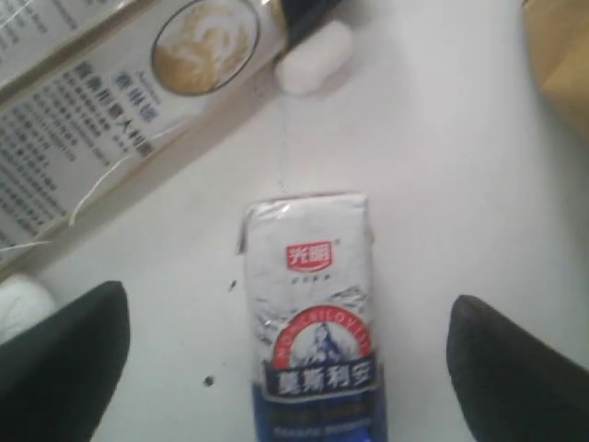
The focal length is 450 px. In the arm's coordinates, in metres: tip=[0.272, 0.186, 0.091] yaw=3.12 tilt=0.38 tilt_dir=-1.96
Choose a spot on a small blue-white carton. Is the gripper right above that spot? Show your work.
Small blue-white carton: at (313, 314)
Where the gripper would land: (275, 294)
Gap right in the picture ≈ 0.013 m
Gap up in the picture ≈ -0.007 m
Picture right, in the arm's axes = (cos(yaw), sin(yaw)) = (cos(3.12), sin(3.12)) = (-1.000, 0.022)
Picture up, in the arm's axes = (-sin(yaw), cos(yaw)) = (-0.022, -1.000)
Move = gap right · picture right + gap up · picture up = 0.013 · (-1.000, 0.022) + (-0.007) · (-0.022, -1.000) = (-0.013, 0.007) m
New position = tip + move = (0.272, 0.186) + (-0.013, 0.007) = (0.259, 0.193) m
Length of the move = √((-0.013)² + 0.007²) = 0.015 m
Lined up (within 0.02 m)? 0.015 < 0.02, so yes
